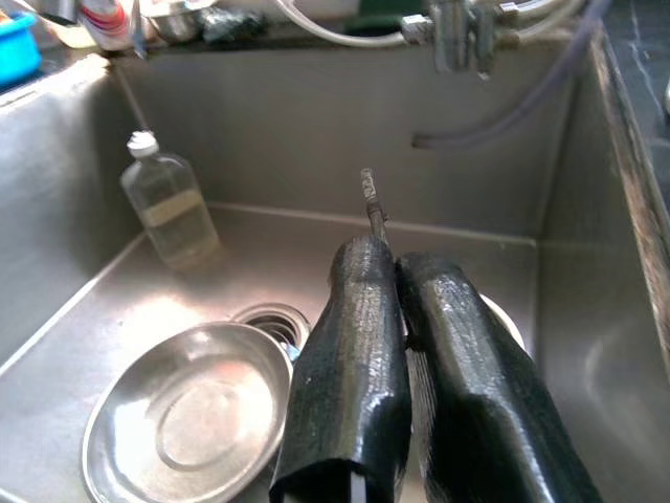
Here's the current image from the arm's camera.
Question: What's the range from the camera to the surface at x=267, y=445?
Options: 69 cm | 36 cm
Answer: 36 cm

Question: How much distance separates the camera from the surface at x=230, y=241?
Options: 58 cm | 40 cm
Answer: 58 cm

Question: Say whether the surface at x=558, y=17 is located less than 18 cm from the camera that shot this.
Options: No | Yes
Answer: No

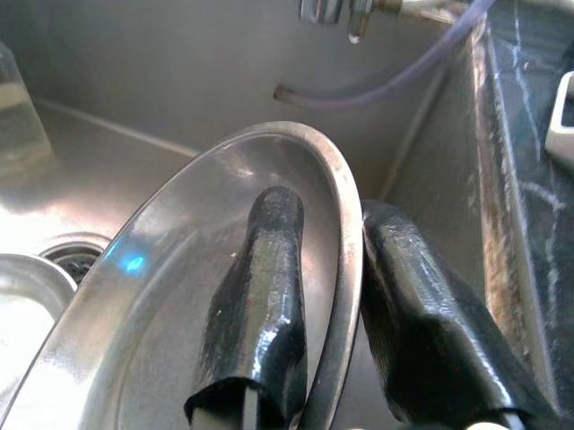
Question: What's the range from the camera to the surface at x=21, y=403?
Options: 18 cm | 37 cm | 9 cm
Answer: 18 cm

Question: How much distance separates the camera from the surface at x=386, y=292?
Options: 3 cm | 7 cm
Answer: 7 cm

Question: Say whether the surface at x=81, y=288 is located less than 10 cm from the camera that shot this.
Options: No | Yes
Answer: No

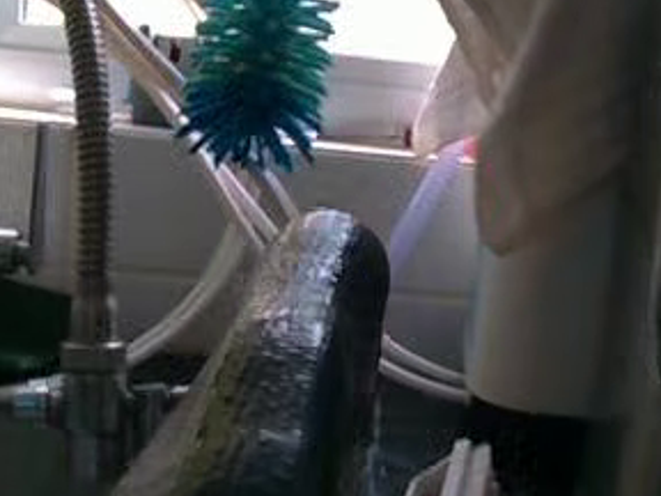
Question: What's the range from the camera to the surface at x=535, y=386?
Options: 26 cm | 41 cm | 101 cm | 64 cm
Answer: 41 cm

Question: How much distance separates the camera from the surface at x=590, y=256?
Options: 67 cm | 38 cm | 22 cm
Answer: 38 cm

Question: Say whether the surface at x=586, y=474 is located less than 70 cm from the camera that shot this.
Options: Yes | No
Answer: Yes

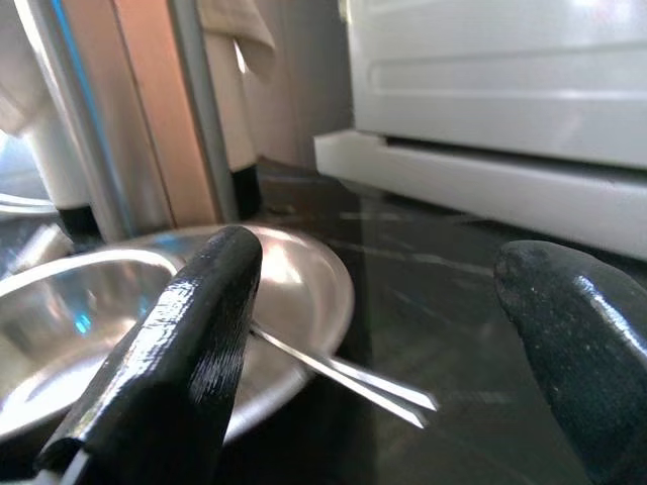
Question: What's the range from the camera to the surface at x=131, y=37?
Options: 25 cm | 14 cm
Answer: 25 cm

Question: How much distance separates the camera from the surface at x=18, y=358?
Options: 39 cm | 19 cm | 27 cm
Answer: 19 cm

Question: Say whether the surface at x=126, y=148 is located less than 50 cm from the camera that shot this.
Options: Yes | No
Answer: Yes

